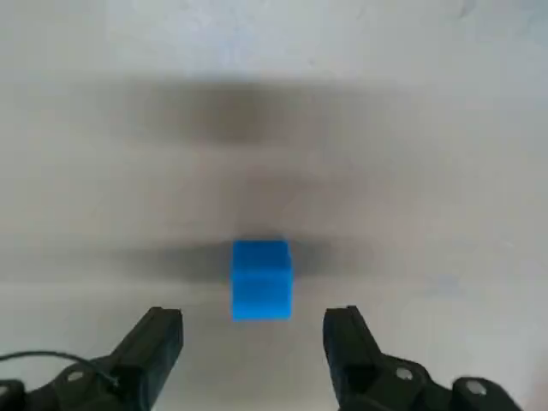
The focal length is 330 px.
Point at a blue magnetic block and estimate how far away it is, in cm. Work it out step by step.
Pixel: (261, 263)
Opposite edges: (262, 241), (262, 318)
Span in pixels = 318 − 241 = 77 px
Physical span ≈ 4.9 cm
Distance = focal length × physical span / span in pixels = 330 × 4.9 / 77 = 21.0 cm
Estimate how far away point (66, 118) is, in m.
0.181
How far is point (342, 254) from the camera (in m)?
0.231
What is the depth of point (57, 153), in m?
0.188
